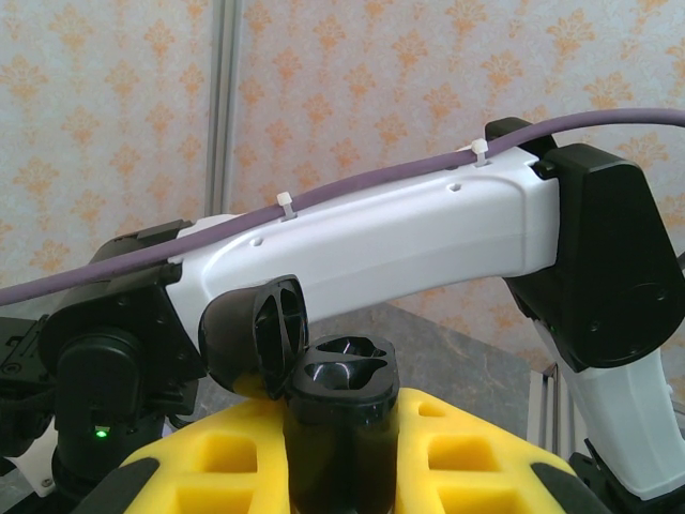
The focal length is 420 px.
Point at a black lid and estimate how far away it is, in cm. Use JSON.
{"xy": [253, 327], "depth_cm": 6.6}
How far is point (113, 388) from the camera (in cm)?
17.9
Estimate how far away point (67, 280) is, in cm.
18.2
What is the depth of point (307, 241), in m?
0.186
